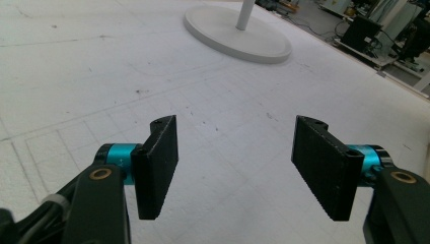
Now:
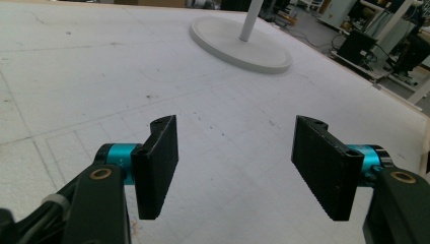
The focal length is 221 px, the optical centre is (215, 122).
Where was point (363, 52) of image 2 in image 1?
[367, 39]
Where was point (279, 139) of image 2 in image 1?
[277, 133]
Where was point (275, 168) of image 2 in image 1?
[272, 163]
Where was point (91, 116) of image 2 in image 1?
[76, 114]
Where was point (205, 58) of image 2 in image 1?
[199, 49]
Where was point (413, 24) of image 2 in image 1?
[420, 8]
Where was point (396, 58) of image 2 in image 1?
[401, 44]
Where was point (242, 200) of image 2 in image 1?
[236, 199]
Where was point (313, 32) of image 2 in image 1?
[316, 19]
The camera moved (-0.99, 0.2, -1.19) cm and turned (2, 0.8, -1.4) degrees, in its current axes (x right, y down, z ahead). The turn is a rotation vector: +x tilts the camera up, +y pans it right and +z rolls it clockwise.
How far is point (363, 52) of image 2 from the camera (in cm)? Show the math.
Same point in image 1: (367, 39)
Lens distortion: small
Corrected for the turn = (367, 39) rotated by (-2, -0.8, 1.4) degrees = (363, 52)
Disparity in x = 363 − 363 = 0 px, too small to triangulate
Estimated depth ≈ 268.2 cm
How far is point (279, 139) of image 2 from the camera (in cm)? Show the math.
Same point in image 1: (277, 133)
Lens distortion: small
Corrected for the turn = (277, 133) rotated by (-2, -0.8, 1.4) degrees = (273, 142)
Disparity in x = 273 − 279 = -6 px, too small to triangulate
Estimated depth ≈ 25.1 cm
